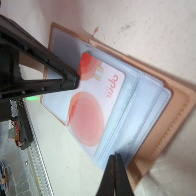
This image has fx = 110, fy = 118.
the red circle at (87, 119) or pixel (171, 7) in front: pixel (171, 7)
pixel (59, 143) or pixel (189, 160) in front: pixel (189, 160)
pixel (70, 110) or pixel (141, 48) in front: pixel (141, 48)
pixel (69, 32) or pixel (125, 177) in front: pixel (125, 177)
